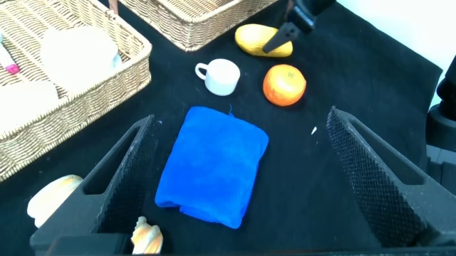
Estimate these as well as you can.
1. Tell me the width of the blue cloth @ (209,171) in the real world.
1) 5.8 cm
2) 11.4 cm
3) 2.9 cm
2) 11.4 cm
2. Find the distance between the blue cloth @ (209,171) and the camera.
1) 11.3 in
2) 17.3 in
1) 11.3 in
